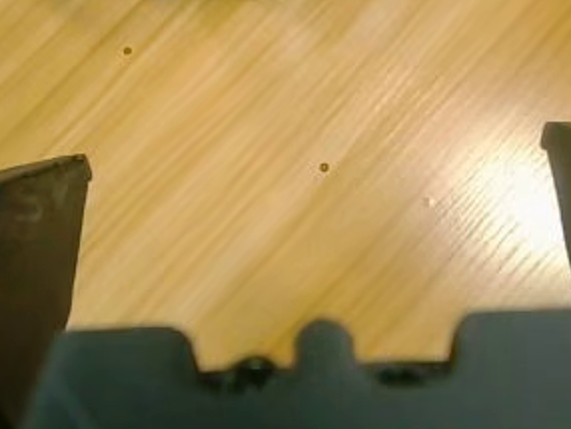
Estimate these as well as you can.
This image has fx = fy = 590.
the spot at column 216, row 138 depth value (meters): 0.243
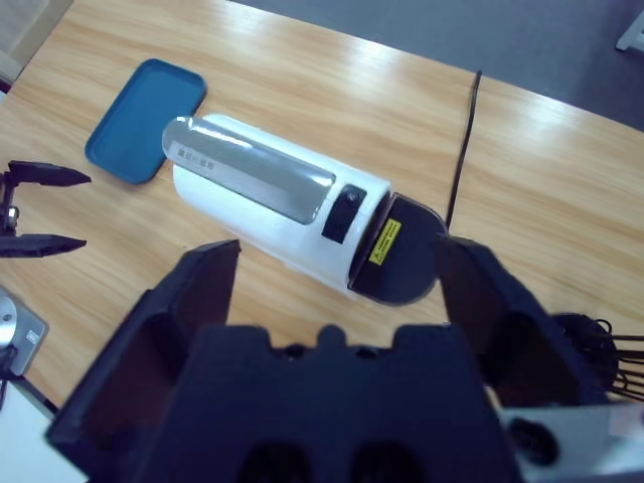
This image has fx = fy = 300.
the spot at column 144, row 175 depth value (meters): 0.543
